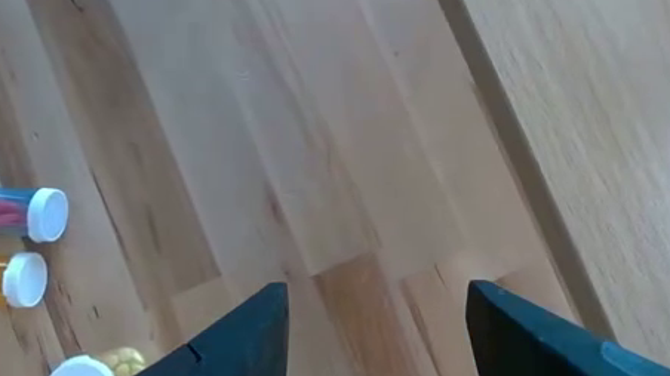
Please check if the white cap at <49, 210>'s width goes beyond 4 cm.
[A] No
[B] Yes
A

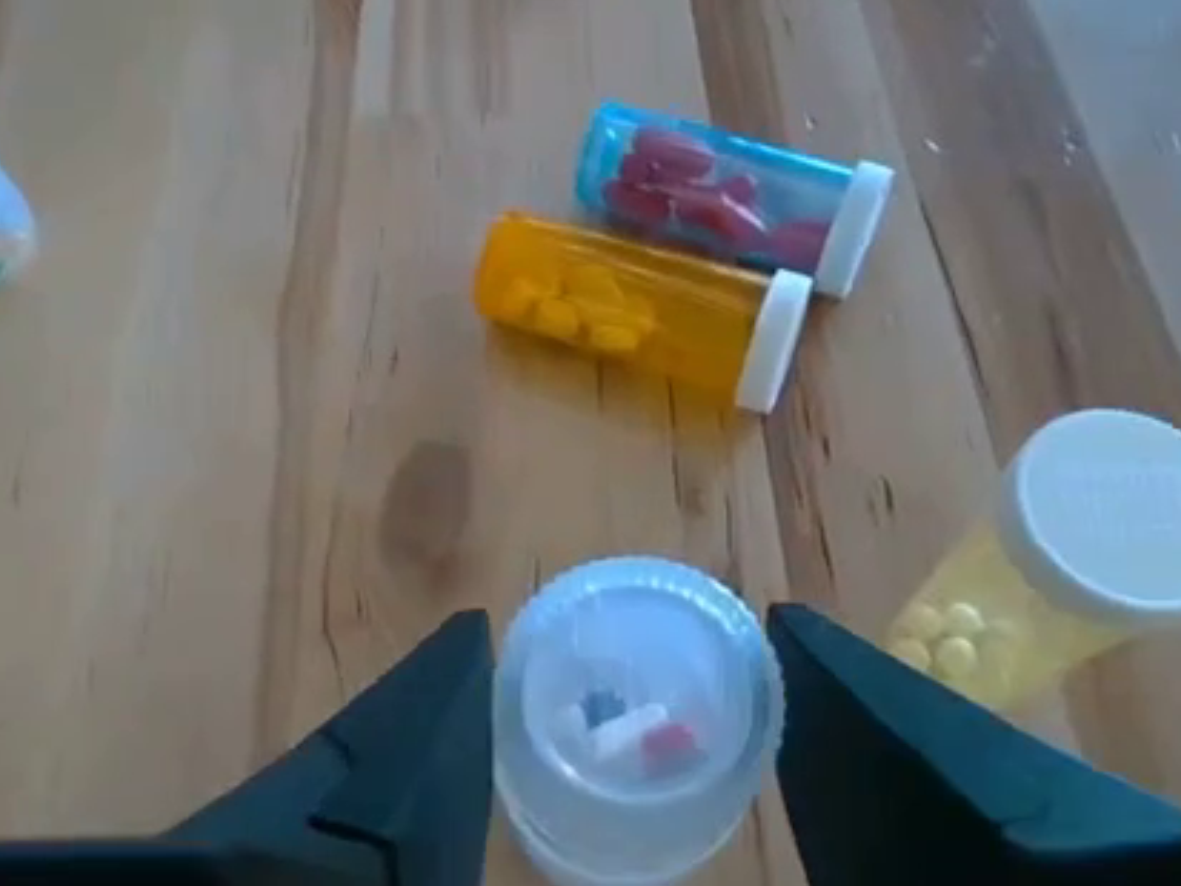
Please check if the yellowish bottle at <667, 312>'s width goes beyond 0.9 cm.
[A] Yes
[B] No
A

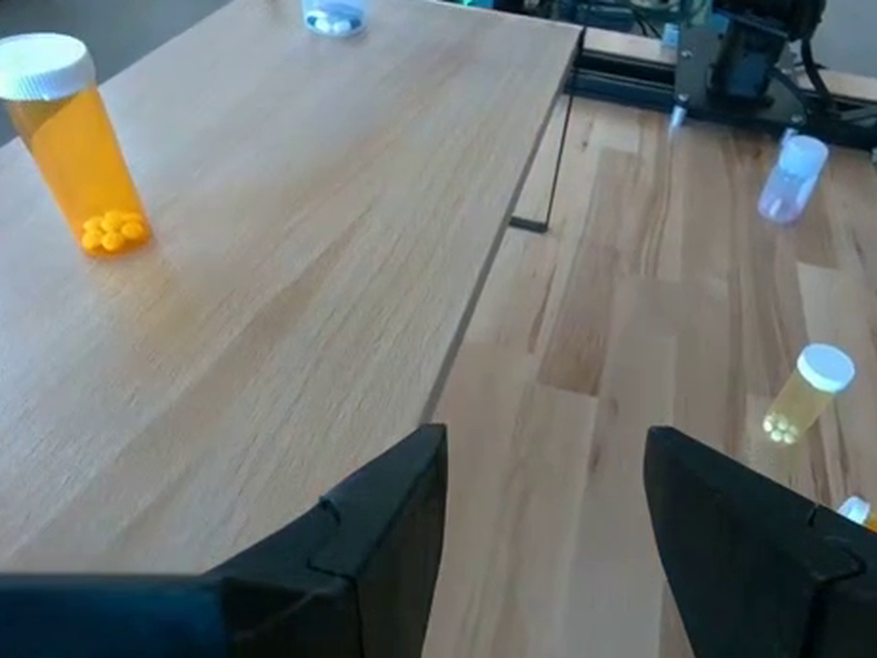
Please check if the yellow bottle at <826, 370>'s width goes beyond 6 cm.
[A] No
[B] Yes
A

